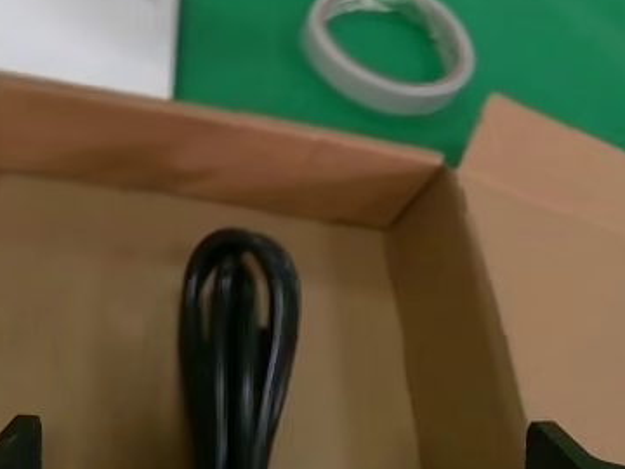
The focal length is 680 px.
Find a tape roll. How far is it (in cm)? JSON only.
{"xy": [388, 96], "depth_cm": 34.3}
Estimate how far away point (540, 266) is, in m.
0.262
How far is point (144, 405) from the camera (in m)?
0.230
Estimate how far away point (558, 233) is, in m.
0.278
